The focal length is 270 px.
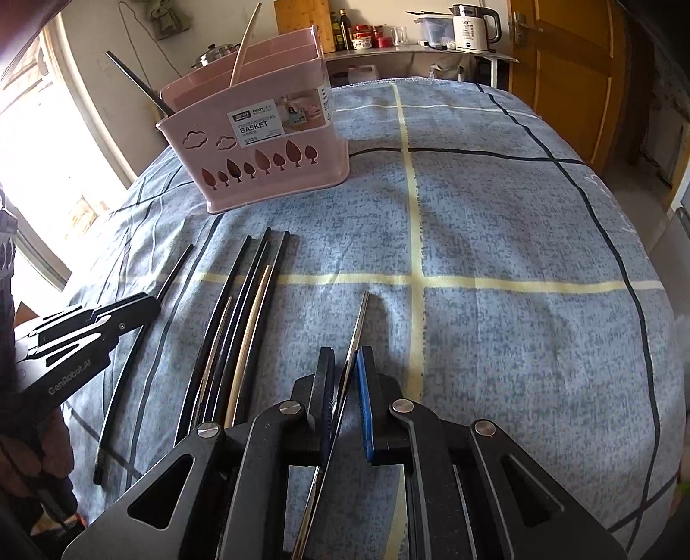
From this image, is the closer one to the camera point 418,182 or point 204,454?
point 204,454

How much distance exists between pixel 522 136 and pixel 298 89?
25.3 cm

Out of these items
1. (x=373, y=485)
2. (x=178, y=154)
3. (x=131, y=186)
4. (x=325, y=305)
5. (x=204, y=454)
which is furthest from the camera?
(x=131, y=186)

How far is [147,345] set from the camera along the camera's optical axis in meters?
0.158

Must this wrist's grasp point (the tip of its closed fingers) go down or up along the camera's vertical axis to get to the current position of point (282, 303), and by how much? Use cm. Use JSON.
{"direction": "up", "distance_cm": 2.8}

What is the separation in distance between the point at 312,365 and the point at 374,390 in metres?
0.048

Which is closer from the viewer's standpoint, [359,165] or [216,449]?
[216,449]

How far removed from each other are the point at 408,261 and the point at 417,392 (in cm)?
7.5

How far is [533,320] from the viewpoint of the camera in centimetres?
11.5

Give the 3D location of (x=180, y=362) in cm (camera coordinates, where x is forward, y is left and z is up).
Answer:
(14.5, 10.7, -4.8)

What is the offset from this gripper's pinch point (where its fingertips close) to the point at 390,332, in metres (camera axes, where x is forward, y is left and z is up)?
(0.001, -0.022, 0.015)

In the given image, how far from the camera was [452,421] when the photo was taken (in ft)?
0.331

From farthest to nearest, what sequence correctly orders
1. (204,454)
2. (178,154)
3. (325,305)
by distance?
1. (178,154)
2. (325,305)
3. (204,454)

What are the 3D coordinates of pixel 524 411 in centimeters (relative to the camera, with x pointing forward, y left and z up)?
(9.3, -8.5, -5.7)

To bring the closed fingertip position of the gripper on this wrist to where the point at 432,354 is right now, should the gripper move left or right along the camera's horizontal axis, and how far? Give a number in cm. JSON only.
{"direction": "right", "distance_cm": 4.1}

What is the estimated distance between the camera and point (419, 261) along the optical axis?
0.149 metres

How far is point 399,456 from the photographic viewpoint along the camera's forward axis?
0.066 m

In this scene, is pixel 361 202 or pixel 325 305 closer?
pixel 325 305

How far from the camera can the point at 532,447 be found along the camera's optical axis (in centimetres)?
8.2

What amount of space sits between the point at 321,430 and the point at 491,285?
0.379ft

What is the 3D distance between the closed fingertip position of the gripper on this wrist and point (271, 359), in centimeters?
4.1

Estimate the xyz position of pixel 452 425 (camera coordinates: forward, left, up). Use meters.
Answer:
(0.072, -0.035, -0.044)

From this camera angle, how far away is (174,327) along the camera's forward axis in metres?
0.161

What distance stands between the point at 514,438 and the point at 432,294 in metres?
0.087

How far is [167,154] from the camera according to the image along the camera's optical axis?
1.448 feet

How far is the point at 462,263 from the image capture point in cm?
14.3

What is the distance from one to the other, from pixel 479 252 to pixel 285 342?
0.125 m
